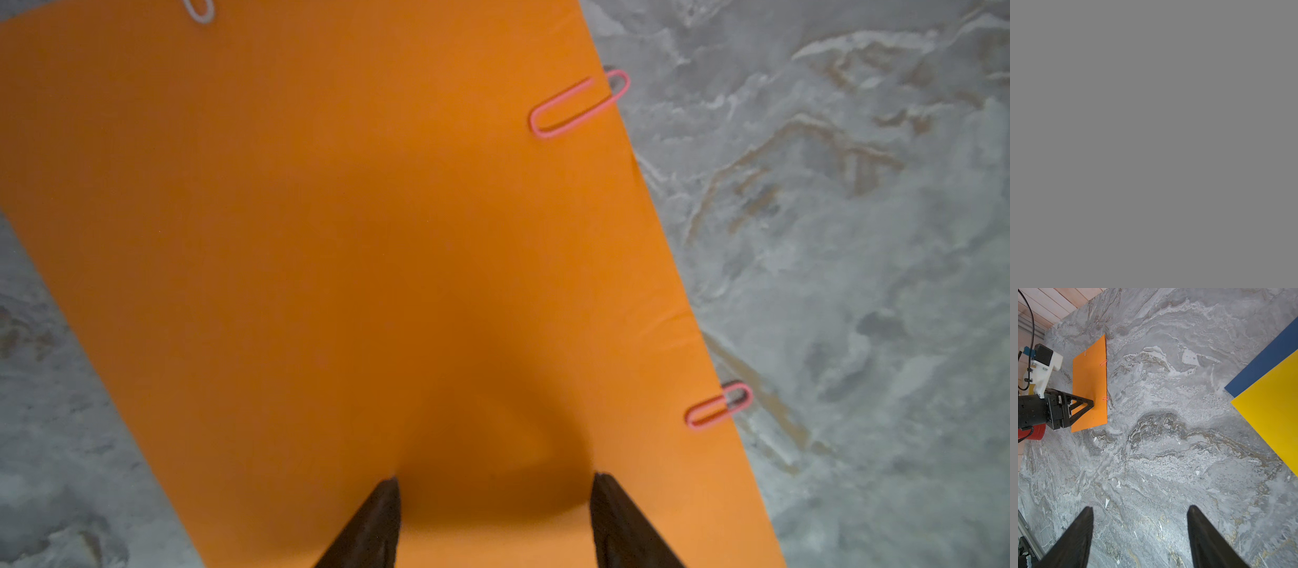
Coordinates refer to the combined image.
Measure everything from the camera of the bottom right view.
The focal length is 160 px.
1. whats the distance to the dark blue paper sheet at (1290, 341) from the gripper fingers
The dark blue paper sheet at (1290, 341) is 23.2cm away.
